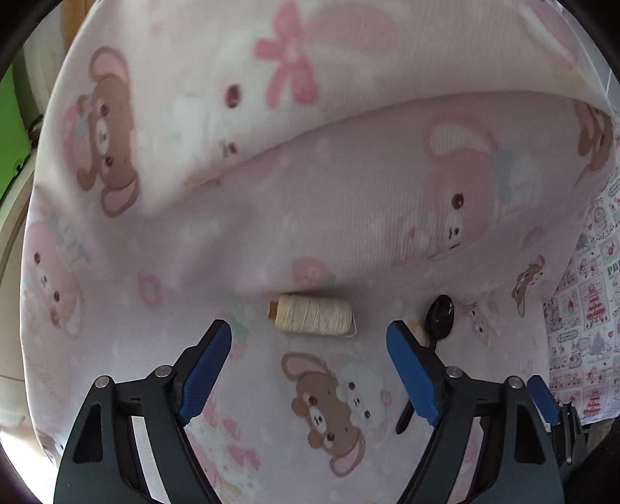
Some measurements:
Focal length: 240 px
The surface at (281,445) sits 11.8 cm from the camera.
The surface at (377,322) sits 16.6 cm from the camera.
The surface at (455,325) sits 17.4 cm from the camera.
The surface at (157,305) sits 13.6 cm from the camera.
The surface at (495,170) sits 6.7 cm from the camera.
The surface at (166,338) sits 13.3 cm from the camera.
